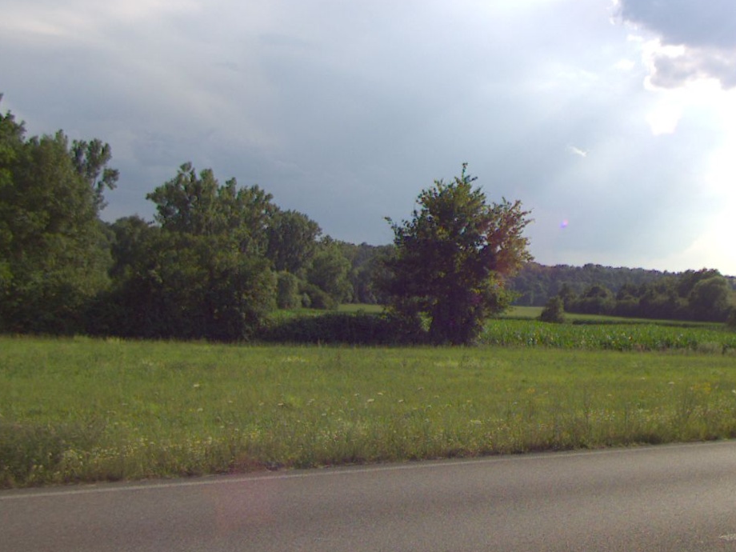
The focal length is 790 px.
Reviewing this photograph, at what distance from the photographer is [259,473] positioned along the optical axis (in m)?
7.91

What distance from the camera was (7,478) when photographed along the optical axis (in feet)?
24.3

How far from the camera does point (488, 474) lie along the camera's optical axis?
26.0 ft

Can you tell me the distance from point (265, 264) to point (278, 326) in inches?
129

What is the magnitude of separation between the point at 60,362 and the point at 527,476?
40.5 ft

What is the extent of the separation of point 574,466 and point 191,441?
440 centimetres

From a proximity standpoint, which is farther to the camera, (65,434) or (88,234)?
(88,234)

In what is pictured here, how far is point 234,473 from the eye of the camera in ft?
25.8

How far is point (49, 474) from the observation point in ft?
25.4

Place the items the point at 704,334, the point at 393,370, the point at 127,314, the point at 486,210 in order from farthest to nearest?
the point at 704,334 → the point at 486,210 → the point at 127,314 → the point at 393,370

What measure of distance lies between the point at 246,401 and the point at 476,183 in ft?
114

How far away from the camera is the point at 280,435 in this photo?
9.26 metres

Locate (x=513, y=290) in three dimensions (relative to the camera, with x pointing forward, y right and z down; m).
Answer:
(45.16, 8.42, 0.77)

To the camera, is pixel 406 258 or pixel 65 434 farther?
pixel 406 258

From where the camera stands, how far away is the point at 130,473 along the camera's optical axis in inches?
309

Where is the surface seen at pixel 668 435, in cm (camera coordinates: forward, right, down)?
(1125, 445, 226)

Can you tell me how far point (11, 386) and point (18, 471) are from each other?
601 cm

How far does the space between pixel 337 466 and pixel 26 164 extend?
3752cm

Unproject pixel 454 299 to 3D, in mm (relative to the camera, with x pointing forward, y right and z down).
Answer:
(42350, 4690, 1252)

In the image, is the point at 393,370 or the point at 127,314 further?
the point at 127,314

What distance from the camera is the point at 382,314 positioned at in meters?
41.4

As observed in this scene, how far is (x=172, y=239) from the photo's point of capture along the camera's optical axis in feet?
129

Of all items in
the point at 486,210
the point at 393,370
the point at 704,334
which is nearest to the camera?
the point at 393,370
